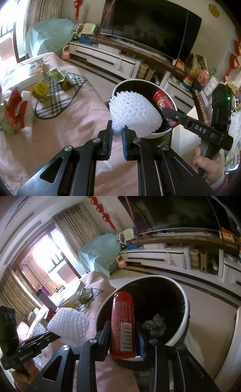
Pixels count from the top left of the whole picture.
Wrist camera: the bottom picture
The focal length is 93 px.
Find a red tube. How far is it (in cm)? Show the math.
Pixel: (122, 324)
Opposite edges: (111, 325), (134, 325)
Apparent size = 134 - 111 = 23 px
Real size ≈ 2.7 cm
Depth = focal length × real size / apparent size = 93 × 2.7 / 23 = 10.9 cm
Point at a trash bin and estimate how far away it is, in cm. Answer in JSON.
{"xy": [186, 310], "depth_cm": 11.6}
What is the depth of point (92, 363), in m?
0.05
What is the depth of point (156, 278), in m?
0.21
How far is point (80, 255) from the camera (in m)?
1.90
